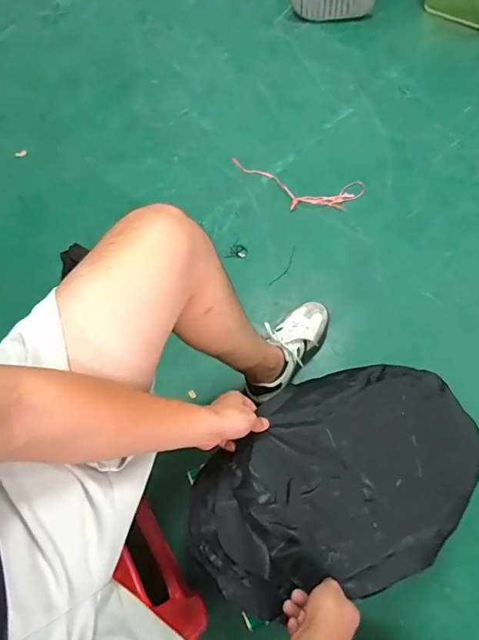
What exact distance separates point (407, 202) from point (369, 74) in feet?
1.643

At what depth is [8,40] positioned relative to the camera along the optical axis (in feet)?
4.788

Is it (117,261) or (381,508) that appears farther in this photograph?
(381,508)

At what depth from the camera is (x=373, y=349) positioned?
1.022 metres

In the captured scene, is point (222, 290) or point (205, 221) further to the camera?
point (205, 221)

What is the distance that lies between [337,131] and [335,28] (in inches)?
18.72

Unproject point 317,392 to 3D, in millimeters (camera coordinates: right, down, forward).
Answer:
(127, 118, 713)

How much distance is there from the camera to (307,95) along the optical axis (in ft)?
4.348

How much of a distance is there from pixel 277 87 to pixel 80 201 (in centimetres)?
69.2

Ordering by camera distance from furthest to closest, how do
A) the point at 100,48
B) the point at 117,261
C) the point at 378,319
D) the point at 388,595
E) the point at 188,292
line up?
1. the point at 100,48
2. the point at 378,319
3. the point at 388,595
4. the point at 188,292
5. the point at 117,261

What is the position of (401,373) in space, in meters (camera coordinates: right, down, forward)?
(0.270, 0.087, 0.721)

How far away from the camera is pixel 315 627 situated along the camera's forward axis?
47.9cm

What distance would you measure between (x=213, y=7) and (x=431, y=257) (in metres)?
1.181

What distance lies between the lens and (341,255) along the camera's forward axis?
108.9cm

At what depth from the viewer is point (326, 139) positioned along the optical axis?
4.137 ft

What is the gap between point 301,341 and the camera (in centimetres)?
93.8

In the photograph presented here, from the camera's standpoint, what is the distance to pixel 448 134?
1268 mm

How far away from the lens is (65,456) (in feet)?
1.489

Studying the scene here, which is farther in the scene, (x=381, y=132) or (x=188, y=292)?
(x=381, y=132)

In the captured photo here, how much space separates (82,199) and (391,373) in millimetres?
929

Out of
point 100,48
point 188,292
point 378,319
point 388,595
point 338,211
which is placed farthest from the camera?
point 100,48

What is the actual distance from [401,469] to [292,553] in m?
0.199

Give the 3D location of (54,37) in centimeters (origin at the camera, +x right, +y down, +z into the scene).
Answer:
(-60.4, -92.7, 148.6)
